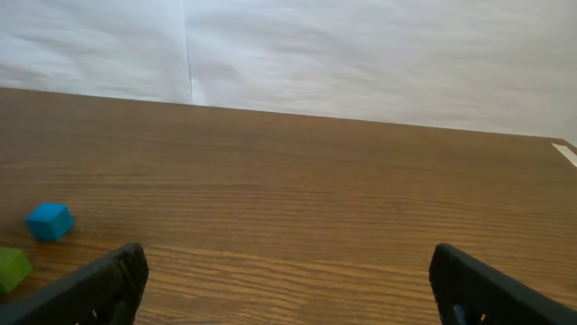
lateral correction for the small green cube at pixel [14, 263]: left
the blue cube at pixel [49, 220] offset left or right: 24.4cm left
the small green cube at pixel [14, 263] distance along gripper axis: 10.7cm
the blue cube at pixel [49, 220] observed depth: 29.6cm
